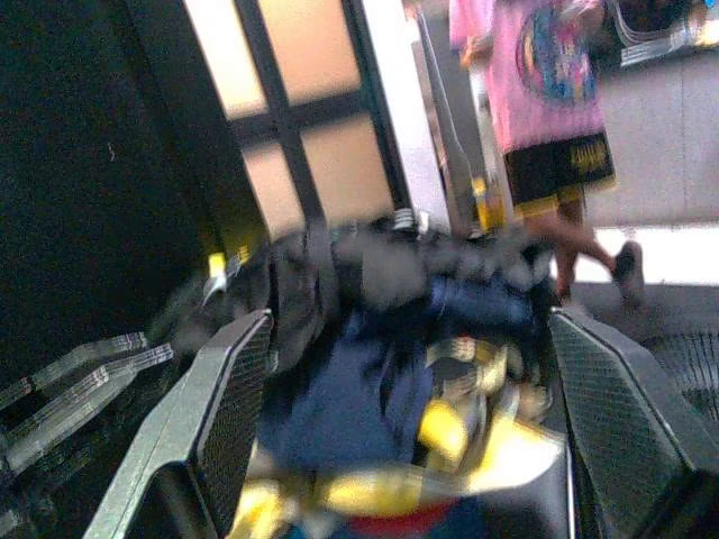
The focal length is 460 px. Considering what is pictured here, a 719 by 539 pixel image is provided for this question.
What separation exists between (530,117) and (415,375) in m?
1.23

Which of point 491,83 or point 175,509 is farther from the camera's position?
point 491,83

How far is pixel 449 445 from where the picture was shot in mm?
306

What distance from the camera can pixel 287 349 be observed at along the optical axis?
0.33 metres

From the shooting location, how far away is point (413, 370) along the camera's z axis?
1.084ft

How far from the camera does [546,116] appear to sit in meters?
1.33

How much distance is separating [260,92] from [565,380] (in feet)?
3.48

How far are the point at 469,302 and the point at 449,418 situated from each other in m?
0.10

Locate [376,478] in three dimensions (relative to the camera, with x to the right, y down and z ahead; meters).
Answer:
(0.012, 0.145, 0.309)

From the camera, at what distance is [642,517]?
2.99 inches

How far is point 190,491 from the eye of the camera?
0.07 m

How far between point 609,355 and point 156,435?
8.4 centimetres

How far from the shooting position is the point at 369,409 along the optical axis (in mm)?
307

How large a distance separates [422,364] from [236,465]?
0.26 m

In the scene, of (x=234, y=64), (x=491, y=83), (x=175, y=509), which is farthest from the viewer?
(x=491, y=83)

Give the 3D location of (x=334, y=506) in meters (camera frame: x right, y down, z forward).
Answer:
(-0.018, 0.178, 0.333)

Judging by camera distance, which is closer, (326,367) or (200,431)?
(200,431)

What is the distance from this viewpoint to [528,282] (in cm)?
43.1

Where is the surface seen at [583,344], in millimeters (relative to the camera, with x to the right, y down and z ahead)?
(49, 17, 99)

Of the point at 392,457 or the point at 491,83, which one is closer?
the point at 392,457

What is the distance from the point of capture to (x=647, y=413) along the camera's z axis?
76 millimetres

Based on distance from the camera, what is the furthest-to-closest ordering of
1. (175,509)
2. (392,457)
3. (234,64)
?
(234,64) > (392,457) > (175,509)

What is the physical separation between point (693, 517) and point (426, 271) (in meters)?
0.29
